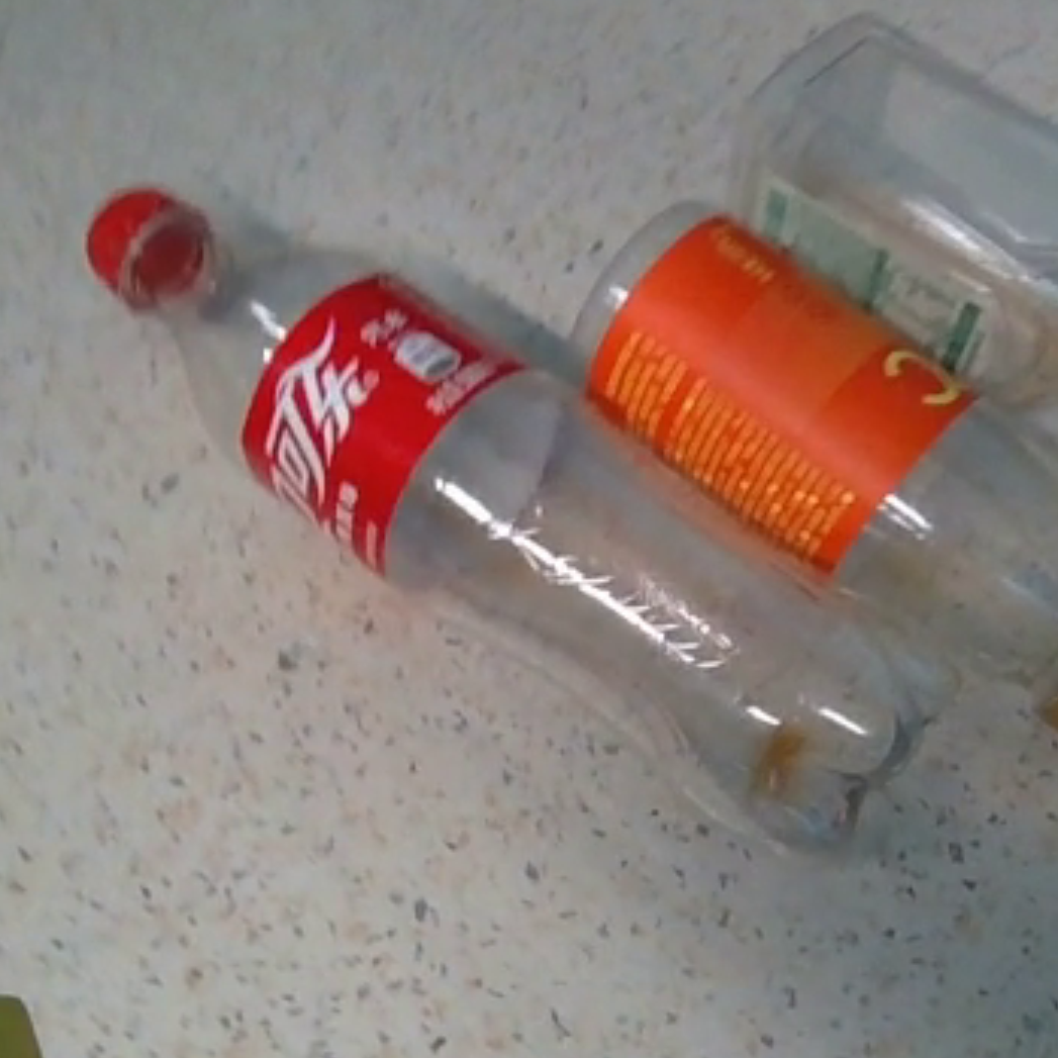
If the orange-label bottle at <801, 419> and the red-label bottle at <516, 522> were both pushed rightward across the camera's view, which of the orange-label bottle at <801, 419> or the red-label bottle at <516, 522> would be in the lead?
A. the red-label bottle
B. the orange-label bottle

B

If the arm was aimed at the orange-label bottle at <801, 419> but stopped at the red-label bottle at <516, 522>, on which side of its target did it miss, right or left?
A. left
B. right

A

